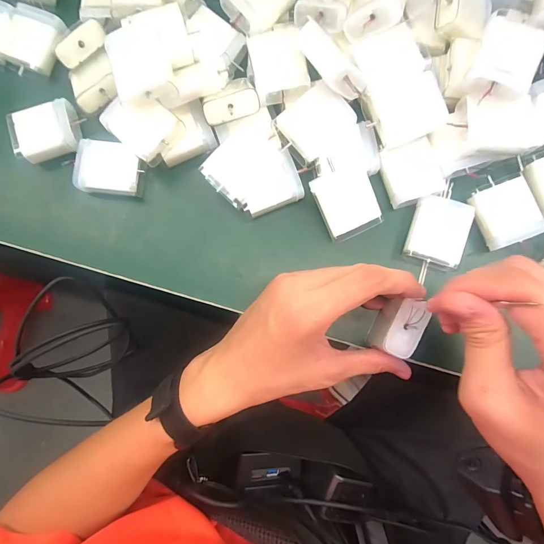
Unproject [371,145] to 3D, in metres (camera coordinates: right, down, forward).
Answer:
(0.077, -0.098, 0.268)

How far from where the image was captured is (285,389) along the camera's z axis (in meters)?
0.224

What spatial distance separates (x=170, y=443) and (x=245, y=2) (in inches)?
13.66

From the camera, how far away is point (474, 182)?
28.1cm

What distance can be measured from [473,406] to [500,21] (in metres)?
0.262

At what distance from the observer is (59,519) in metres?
0.266

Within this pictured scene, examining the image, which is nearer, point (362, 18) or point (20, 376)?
point (362, 18)

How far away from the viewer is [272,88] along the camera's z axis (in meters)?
0.264

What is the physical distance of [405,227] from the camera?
0.277 m

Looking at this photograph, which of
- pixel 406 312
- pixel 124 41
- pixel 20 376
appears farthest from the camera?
pixel 20 376

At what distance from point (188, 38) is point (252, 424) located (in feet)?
1.323

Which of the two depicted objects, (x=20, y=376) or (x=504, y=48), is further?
(x=20, y=376)

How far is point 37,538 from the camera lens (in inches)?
10.35

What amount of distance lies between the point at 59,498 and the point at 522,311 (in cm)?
36.1

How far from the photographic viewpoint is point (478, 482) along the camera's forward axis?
225mm

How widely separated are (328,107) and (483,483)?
288 millimetres

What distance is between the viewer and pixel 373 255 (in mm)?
279

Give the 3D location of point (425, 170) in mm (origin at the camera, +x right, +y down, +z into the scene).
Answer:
(122, -80, 271)

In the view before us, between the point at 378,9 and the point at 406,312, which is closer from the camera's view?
the point at 406,312

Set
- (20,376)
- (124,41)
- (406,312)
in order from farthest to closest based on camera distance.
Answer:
(20,376), (124,41), (406,312)

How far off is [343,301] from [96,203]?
228 millimetres

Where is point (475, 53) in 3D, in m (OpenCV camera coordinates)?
(0.144, -0.155, 0.248)

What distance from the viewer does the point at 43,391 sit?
1074mm
